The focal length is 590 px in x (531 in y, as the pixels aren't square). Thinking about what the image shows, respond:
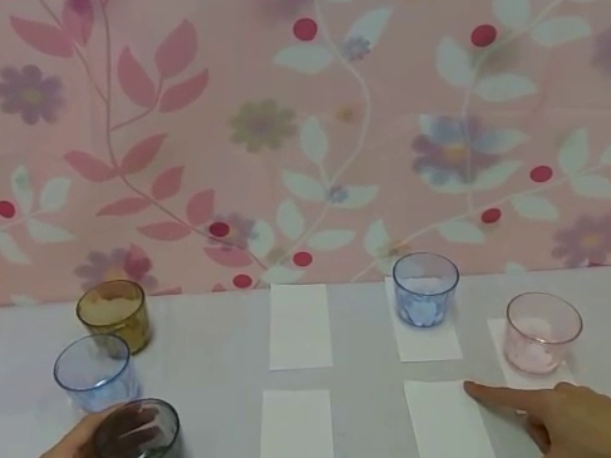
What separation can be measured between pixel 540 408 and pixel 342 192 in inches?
12.32

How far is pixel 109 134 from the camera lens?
56.6cm

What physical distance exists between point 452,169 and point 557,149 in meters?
0.114

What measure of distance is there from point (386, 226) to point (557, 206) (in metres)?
0.201

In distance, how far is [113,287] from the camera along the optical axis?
70.8cm

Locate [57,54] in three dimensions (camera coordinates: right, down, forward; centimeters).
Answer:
(-23.5, -18.3, 54.8)

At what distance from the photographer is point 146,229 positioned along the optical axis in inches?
27.71

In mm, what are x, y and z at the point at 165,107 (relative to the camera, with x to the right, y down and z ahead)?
(-133, -127, 550)

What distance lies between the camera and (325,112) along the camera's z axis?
0.608 metres

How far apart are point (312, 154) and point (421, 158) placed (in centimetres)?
12.1

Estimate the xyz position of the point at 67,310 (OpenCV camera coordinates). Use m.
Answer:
(-0.298, 0.113, 0.747)

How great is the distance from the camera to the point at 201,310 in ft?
2.413

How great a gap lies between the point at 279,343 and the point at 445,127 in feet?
1.073

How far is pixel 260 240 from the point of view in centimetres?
71.6

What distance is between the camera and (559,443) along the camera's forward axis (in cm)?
51.6

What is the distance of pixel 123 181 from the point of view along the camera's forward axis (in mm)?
619

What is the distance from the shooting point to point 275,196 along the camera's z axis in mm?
678

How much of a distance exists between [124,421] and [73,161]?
28.2 centimetres
